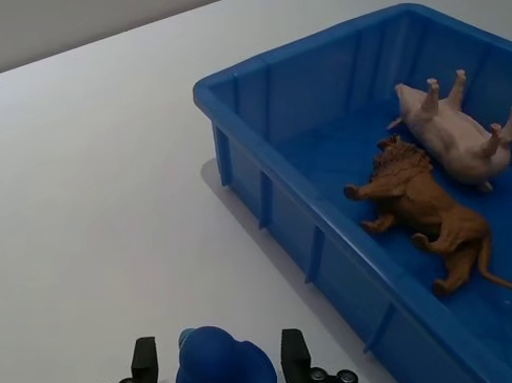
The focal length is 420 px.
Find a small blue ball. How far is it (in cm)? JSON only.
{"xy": [227, 380], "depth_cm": 15.9}
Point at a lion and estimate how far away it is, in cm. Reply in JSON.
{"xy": [416, 201], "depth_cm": 22.3}
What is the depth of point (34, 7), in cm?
41.5
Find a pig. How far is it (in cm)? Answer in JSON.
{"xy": [454, 134], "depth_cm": 24.8}
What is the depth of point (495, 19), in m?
0.402
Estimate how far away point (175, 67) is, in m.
0.397
